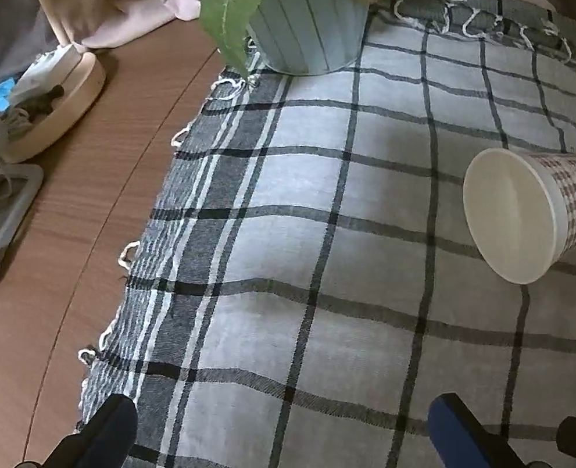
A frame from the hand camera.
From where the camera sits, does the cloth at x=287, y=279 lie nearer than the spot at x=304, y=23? Yes
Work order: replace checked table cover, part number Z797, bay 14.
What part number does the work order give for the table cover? The work order gives part number Z797.
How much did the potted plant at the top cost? Can't tell from the photo.
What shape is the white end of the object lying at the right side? The white end is round.
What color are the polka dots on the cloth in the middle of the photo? The cloth has no polka dots; it has a pattern of dark crossing lines on a pale background.
